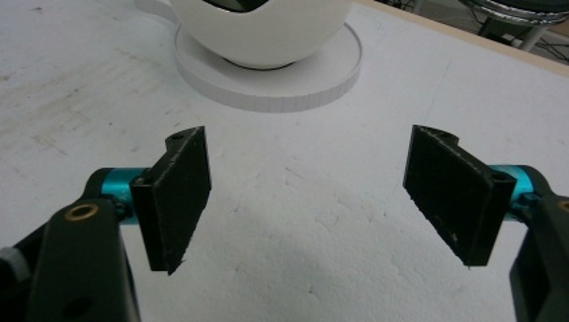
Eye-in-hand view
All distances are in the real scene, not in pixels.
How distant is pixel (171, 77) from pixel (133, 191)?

7.4 inches

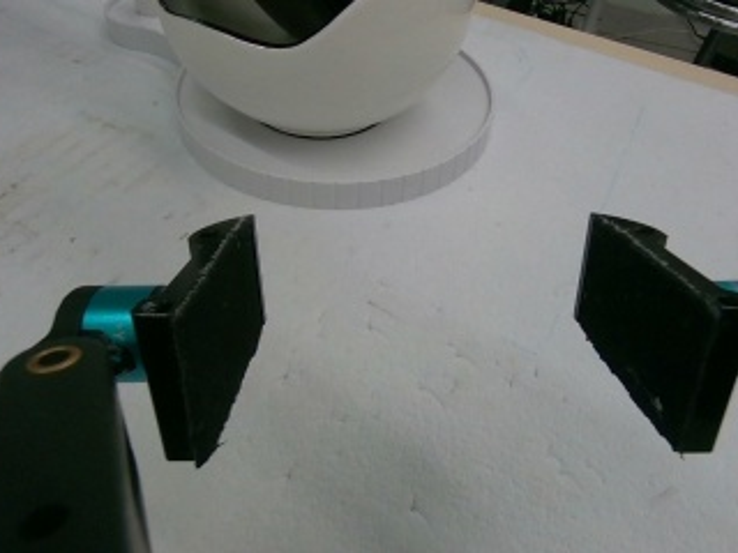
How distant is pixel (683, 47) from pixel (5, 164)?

84.1 inches

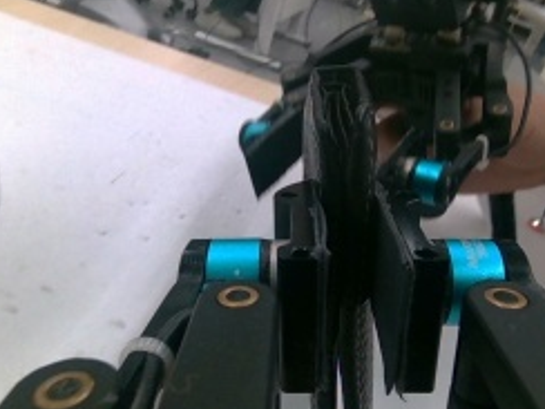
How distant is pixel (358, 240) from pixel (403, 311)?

0.8 inches

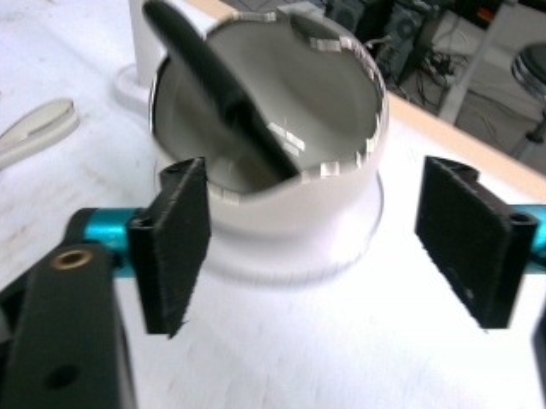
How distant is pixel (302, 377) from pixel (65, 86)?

11.7 inches

